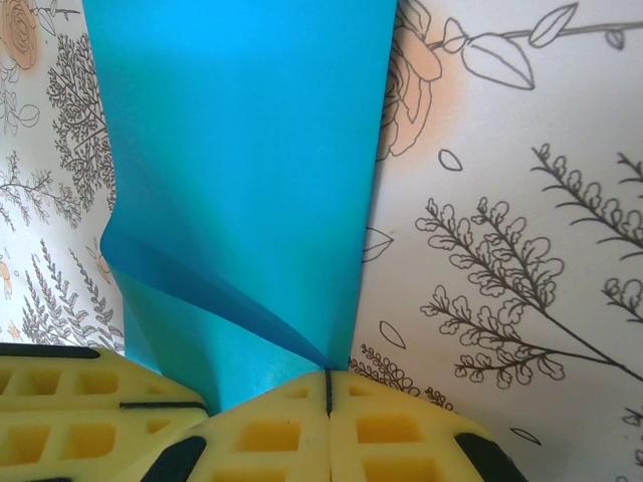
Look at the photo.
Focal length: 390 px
Question: Is pixel (124, 300) in front of pixel (256, 63), as seen from the camera? Write 1 for yes and 0 for no.
Answer: 0

Question: What distance is the table at (502, 201) from the camera at? I need it in centimeters.
Answer: 6.3 cm

Question: Pixel (105, 318) is less than 11 cm from camera, true? Write 1 for yes and 0 for no.
Answer: 0

Question: how far away is pixel (429, 288) from the camera in this shot
I need it in centimeters.
Answer: 7.4 cm

Question: ok so pixel (300, 274) and pixel (529, 344), which one is further away from the camera in this shot
Answer: pixel (300, 274)

Question: Give me the depth of pixel (348, 84). I need it in centimeters.
Answer: 6.9 cm

Question: Please compute the straight-line distance between the table at (502, 201) and pixel (429, 288). I need it in centimeters.
Answer: 2.1 cm

